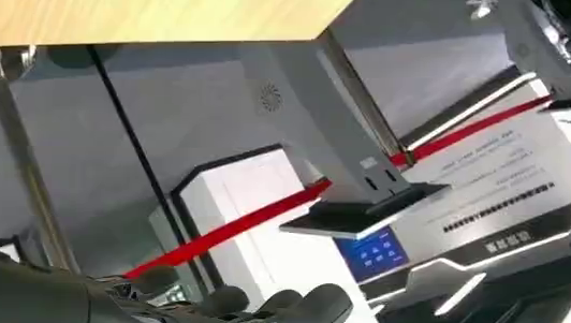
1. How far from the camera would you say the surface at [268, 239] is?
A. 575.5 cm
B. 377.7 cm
B. 377.7 cm
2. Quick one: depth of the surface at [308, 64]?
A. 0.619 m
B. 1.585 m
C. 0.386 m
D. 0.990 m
B. 1.585 m
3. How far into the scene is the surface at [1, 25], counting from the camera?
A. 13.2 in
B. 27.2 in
A. 13.2 in
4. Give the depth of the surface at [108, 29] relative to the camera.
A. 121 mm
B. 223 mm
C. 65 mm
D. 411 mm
D. 411 mm
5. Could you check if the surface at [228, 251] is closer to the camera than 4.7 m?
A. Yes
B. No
A. Yes
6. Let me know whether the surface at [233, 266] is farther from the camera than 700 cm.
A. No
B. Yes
A. No
